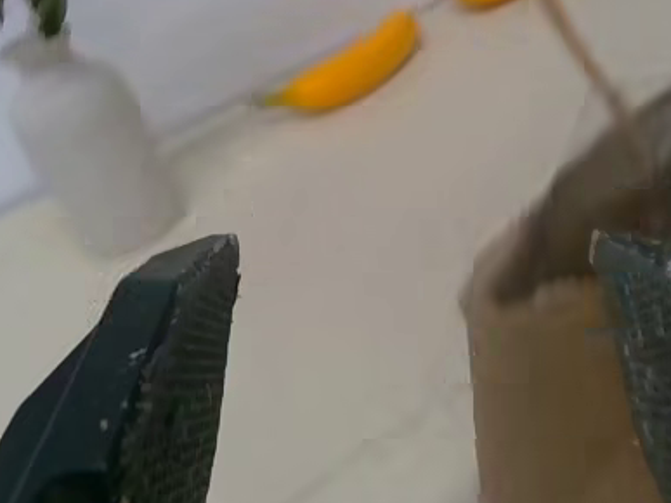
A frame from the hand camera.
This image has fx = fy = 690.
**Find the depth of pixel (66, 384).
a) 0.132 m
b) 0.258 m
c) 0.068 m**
c

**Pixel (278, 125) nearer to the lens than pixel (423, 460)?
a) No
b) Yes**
a

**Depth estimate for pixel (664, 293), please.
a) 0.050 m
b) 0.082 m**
b

